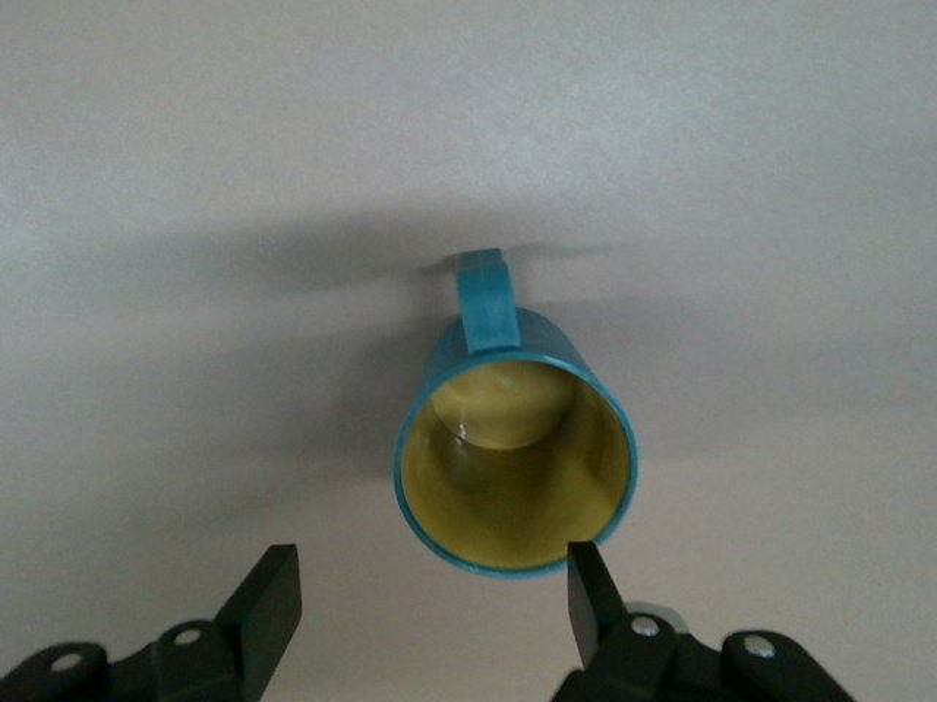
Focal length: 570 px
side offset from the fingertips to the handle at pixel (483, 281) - 1.6 cm to the right
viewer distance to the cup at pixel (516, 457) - 27.8 cm
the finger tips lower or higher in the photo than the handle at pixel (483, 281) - Lower
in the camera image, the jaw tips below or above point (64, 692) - Above
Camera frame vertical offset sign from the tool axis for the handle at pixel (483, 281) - Up
